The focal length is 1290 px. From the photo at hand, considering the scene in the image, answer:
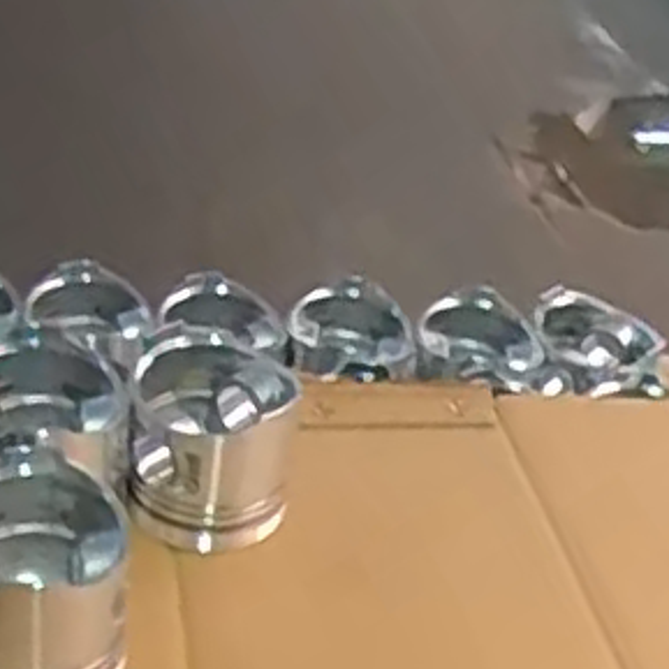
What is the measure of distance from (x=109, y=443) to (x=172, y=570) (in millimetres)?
76

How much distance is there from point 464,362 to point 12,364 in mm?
352

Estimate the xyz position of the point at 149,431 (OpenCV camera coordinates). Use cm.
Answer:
(-9.6, 5.1, 66.4)

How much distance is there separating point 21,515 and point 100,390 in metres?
0.09

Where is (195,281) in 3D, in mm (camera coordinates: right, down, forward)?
(-97, -37, 899)

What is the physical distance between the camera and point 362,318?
92.5 cm

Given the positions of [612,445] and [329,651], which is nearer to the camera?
[329,651]

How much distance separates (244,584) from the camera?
2.103ft

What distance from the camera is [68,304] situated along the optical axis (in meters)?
0.90

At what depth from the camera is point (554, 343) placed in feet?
3.19

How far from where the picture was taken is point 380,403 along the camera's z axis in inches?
31.43

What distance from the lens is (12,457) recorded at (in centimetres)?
58.9

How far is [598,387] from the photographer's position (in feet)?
2.95

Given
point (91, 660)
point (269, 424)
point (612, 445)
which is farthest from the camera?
point (612, 445)

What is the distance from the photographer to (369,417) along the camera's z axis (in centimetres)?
79.0

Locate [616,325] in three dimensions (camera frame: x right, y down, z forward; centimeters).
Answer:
(20.8, -0.6, 99.1)

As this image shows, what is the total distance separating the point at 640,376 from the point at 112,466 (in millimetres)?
391

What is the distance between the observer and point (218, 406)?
0.71 m

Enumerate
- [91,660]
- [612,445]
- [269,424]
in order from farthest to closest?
1. [612,445]
2. [269,424]
3. [91,660]

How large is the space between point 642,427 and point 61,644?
43.6 cm

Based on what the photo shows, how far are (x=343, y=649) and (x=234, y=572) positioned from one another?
78mm

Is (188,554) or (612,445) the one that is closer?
(188,554)
